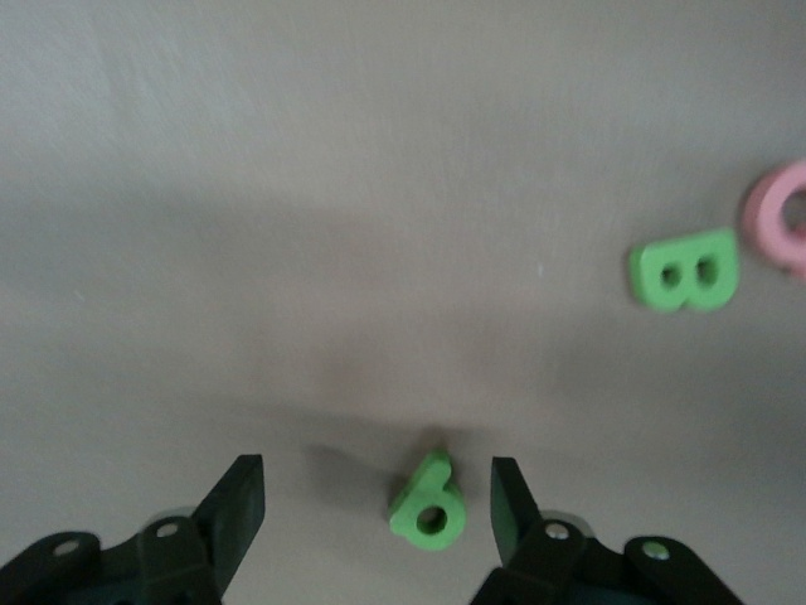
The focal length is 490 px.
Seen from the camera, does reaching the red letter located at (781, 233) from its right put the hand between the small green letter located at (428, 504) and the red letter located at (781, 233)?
no

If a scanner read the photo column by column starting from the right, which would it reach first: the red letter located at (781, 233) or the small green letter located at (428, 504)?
the red letter

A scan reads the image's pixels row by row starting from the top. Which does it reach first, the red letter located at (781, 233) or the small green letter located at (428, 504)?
the red letter

